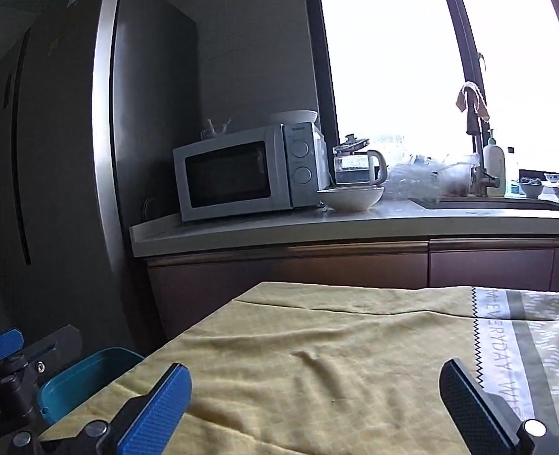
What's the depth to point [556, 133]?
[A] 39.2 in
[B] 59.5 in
[A] 39.2 in
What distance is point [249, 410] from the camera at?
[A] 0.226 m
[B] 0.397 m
[A] 0.226 m
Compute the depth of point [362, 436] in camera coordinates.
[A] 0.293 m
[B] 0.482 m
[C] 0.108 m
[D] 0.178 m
[D] 0.178 m
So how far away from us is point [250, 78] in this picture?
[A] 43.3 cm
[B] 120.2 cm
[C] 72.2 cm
[B] 120.2 cm
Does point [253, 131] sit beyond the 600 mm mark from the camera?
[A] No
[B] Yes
[B] Yes
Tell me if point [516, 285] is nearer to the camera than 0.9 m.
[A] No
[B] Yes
[B] Yes
